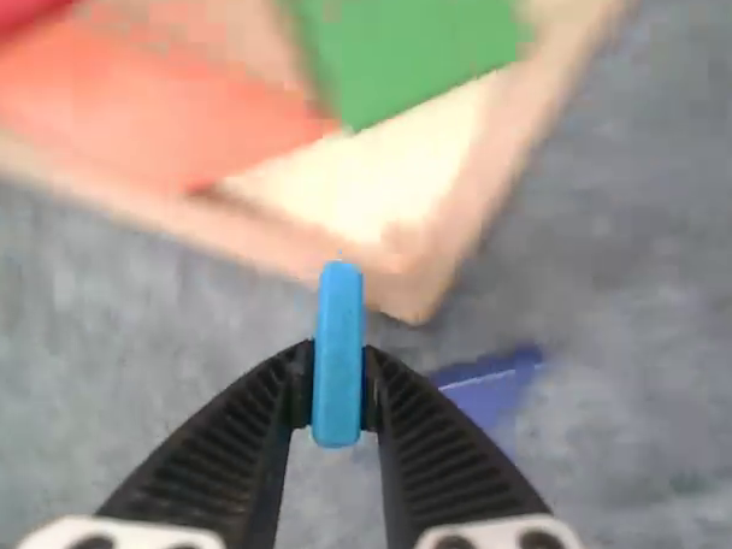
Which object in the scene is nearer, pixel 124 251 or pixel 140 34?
pixel 140 34

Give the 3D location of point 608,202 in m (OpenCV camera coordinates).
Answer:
(0.056, -0.017, 0.128)

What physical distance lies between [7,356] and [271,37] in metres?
0.115

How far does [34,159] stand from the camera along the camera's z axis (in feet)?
0.369

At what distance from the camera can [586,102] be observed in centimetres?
11.8

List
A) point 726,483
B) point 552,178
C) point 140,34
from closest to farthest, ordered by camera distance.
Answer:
1. point 140,34
2. point 552,178
3. point 726,483

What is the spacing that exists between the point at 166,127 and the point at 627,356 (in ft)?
0.421

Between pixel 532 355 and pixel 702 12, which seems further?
pixel 532 355

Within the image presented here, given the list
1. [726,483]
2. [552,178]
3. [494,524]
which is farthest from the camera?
[726,483]

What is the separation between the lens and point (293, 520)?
17.8 centimetres

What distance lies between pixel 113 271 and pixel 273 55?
6.9 cm

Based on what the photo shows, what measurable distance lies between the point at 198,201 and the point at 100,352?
0.059 metres

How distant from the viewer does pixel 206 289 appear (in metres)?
0.138

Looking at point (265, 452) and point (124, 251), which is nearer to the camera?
point (265, 452)

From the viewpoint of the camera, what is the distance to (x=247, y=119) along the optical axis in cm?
10.8

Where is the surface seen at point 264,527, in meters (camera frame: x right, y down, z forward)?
(-0.016, 0.040, 0.088)

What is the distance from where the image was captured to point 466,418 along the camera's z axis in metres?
0.102

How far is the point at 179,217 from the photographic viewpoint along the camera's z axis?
11.9 centimetres

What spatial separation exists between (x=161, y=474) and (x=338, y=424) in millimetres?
38

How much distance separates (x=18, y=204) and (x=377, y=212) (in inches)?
3.32

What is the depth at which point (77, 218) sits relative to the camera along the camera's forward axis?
128 mm

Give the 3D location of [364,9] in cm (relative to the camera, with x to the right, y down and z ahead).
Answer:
(0.0, -4.8, 9.8)

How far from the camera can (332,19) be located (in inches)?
3.89
